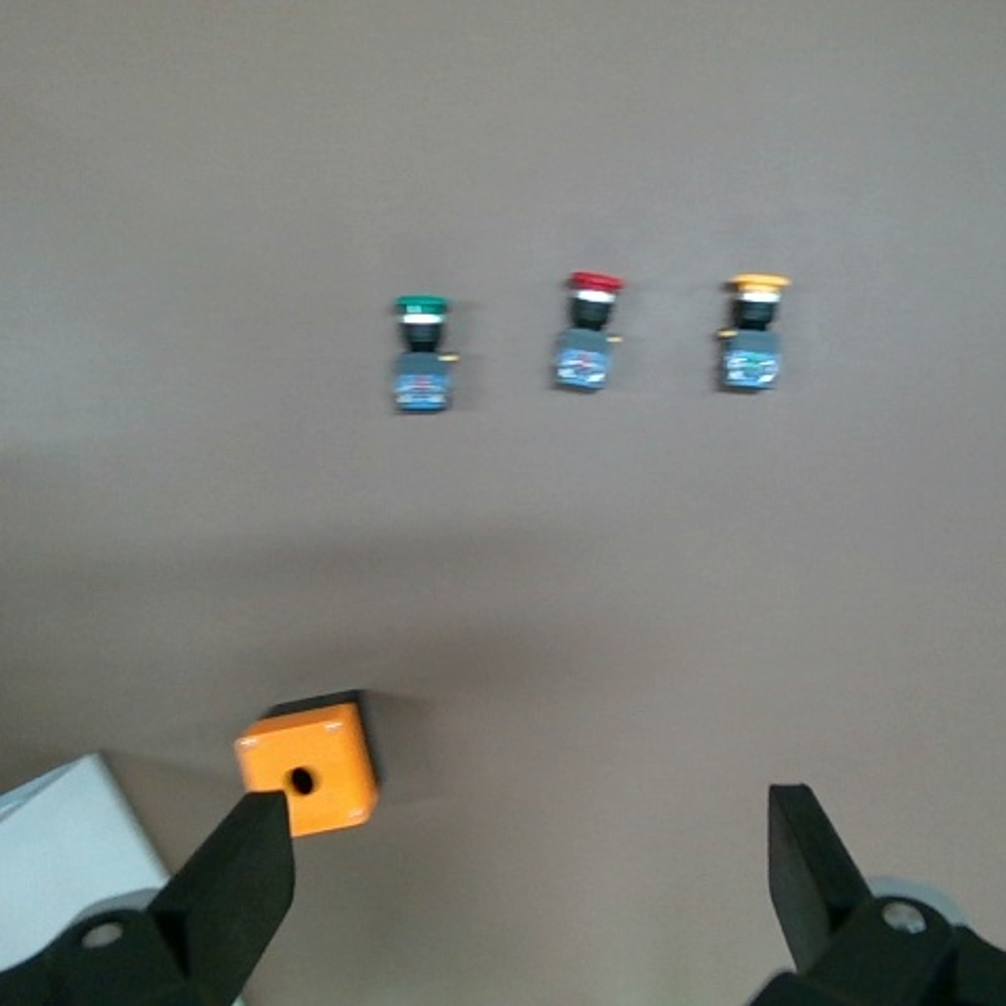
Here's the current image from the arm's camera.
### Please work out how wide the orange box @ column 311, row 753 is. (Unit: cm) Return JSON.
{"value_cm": 8.6}

